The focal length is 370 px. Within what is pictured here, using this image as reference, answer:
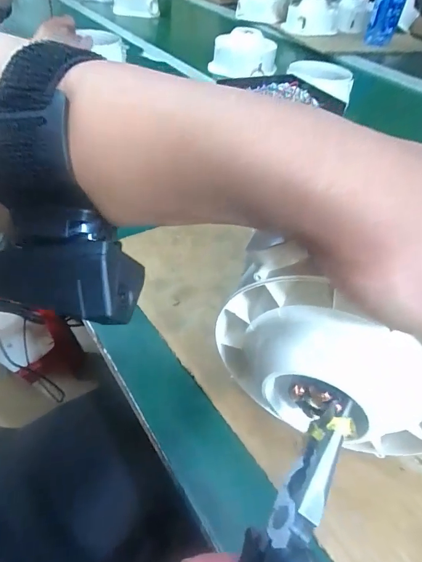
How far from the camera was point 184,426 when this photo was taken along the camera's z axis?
23.6cm

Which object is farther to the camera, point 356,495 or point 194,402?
point 194,402

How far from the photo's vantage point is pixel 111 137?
0.139m

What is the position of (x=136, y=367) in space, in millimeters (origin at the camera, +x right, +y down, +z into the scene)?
(-56, 65, 267)

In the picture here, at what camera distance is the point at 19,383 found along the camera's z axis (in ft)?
2.423

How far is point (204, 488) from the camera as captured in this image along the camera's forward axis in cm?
20.7

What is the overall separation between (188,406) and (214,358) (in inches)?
1.54

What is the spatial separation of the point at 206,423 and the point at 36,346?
3.670 feet

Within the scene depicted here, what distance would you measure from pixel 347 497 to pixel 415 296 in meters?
0.145

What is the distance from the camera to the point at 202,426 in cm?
23.5

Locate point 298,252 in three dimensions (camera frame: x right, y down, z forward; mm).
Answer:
(37, -12, 162)

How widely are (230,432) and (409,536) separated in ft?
0.363

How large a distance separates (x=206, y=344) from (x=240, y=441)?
74mm

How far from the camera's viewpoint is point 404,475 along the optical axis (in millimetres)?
216

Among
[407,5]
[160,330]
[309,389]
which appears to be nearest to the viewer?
[309,389]

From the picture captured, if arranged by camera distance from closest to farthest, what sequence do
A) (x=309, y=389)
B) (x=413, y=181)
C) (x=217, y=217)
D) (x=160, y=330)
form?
(x=413, y=181) < (x=217, y=217) < (x=309, y=389) < (x=160, y=330)

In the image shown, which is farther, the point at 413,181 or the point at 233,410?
the point at 233,410

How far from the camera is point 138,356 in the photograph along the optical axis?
0.272 meters

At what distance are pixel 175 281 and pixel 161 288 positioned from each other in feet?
0.053

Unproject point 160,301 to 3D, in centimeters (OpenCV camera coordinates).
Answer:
(-4.2, 1.8, 30.2)

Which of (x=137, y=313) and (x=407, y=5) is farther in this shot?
(x=407, y=5)

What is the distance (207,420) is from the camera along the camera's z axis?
0.238m

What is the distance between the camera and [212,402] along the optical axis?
0.245 meters
